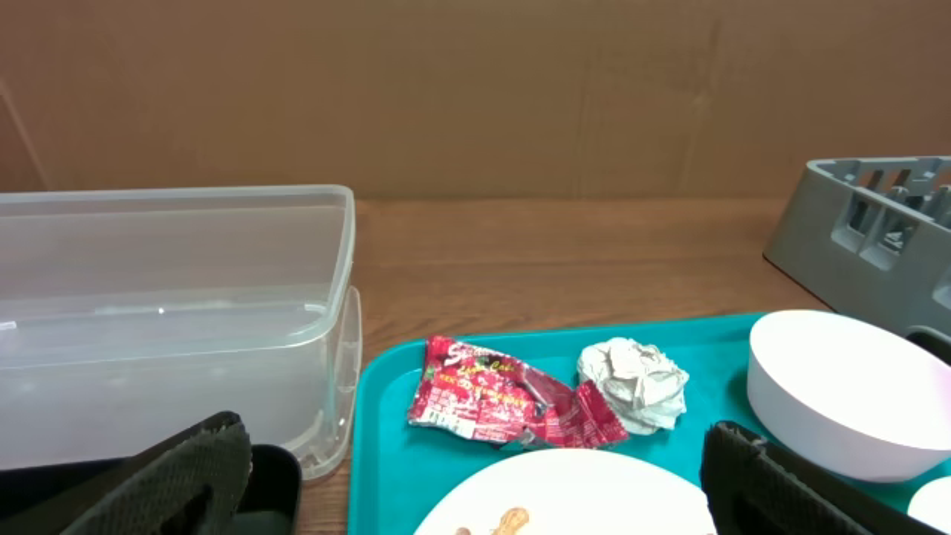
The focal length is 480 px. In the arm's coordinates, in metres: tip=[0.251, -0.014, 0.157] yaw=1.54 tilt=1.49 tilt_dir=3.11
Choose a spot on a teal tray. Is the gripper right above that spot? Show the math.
Teal tray: pixel (413, 461)
Where the gripper would land: below the picture
Error right in the picture: about -0.030 m
Error up in the picture: about 0.120 m
Picture right, in the arm's axes = (cos(yaw), sin(yaw)) = (cos(1.54), sin(1.54)) = (0.031, 1.000)
Picture up, in the arm's axes = (-sin(yaw), cos(yaw)) = (-1.000, 0.031)
Move = error right * picture right + error up * picture up = -0.030 * (0.031, 1.000) + 0.120 * (-1.000, 0.031) = (-0.121, -0.026) m
Goal = tip + move = (0.251, -0.014) + (-0.121, -0.026) = (0.130, -0.040) m
Length of the move = sqrt((-0.121)^2 + (-0.026)^2) = 0.124 m
Lined up (within 0.02 m)? 0.124 >= 0.02, so no
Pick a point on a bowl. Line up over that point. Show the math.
Bowl: pixel (847, 385)
Where the gripper would land: below the picture
Error right in the picture: about 0.230 m
Error up in the picture: about 0.148 m
Picture right, in the arm's axes = (cos(yaw), sin(yaw)) = (cos(1.54), sin(1.54)) = (0.031, 1.000)
Picture up, in the arm's axes = (-sin(yaw), cos(yaw)) = (-1.000, 0.031)
Move = error right * picture right + error up * picture up = 0.230 * (0.031, 1.000) + 0.148 * (-1.000, 0.031) = (-0.141, 0.235) m
Goal = tip + move = (0.251, -0.014) + (-0.141, 0.235) = (0.110, 0.221) m
Length of the move = sqrt((-0.141)^2 + 0.235^2) = 0.274 m
Already lined up (within 0.02 m)? 0.274 >= 0.02, so no
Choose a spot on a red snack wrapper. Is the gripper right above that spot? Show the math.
Red snack wrapper: pixel (486, 399)
Where the gripper would land: below the picture
Error right in the picture: about 0.012 m
Error up in the picture: about 0.155 m
Picture right, in the arm's axes = (cos(yaw), sin(yaw)) = (cos(1.54), sin(1.54)) = (0.031, 1.000)
Picture up, in the arm's axes = (-sin(yaw), cos(yaw)) = (-1.000, 0.031)
Move = error right * picture right + error up * picture up = 0.012 * (0.031, 1.000) + 0.155 * (-1.000, 0.031) = (-0.155, 0.017) m
Goal = tip + move = (0.251, -0.014) + (-0.155, 0.017) = (0.096, 0.003) m
Length of the move = sqrt((-0.155)^2 + 0.017^2) = 0.156 m
Lined up (within 0.02 m)? 0.156 >= 0.02, so no
